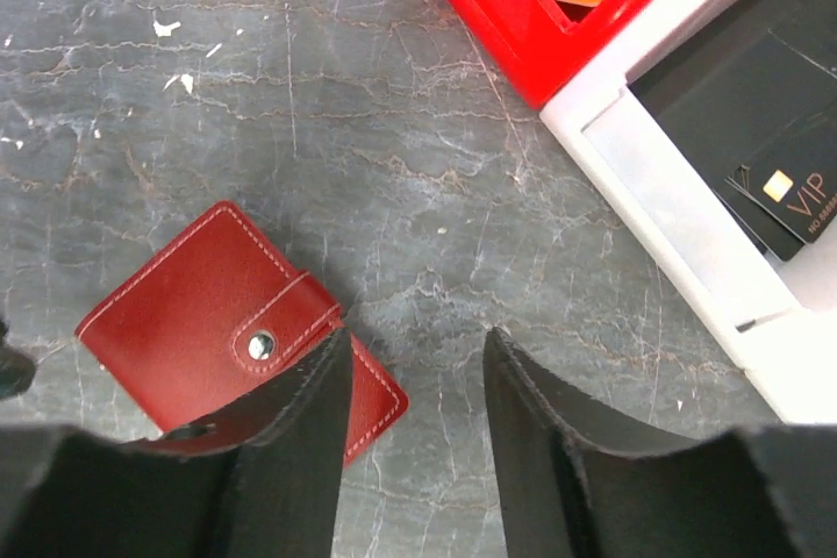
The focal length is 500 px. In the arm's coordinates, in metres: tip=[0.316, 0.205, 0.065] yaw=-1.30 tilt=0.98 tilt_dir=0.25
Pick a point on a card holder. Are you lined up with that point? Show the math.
Card holder: pixel (217, 314)
Where the gripper would land if it went straight down: (414, 334)
Offset right in the picture ≈ -0.071 m
Offset up in the picture ≈ 0.007 m
Picture right, in the arm's axes = (cos(yaw), sin(yaw)) = (cos(-1.30), sin(-1.30)) = (0.267, -0.964)
Picture up, in the arm's axes = (-sin(yaw), cos(yaw)) = (0.964, 0.267)
Move = offset right × picture right + offset up × picture up = -0.071 × (0.267, -0.964) + 0.007 × (0.964, 0.267) = (-0.012, 0.070) m
Target = tip + move = (0.316, 0.205) + (-0.012, 0.070) = (0.304, 0.275) m
Length of the move = √((-0.012)² + 0.070²) = 0.071 m
Lined up (within 0.02 m)? 0.071 ≥ 0.02, so no
